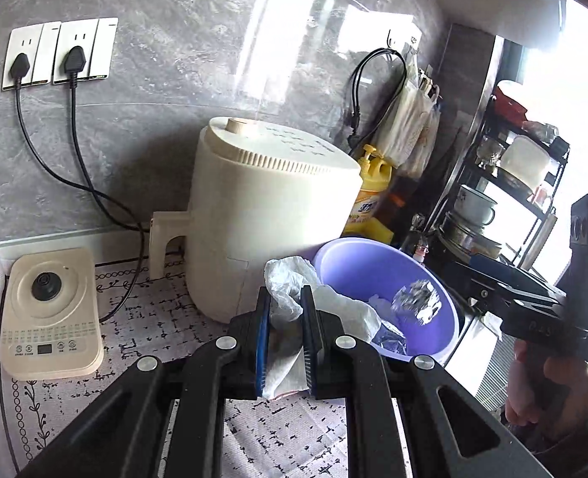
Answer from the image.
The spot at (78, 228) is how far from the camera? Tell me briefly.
Around 12.7 inches.
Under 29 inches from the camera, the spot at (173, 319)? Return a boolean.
true
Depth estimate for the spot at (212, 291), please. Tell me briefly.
12.5 inches from the camera.
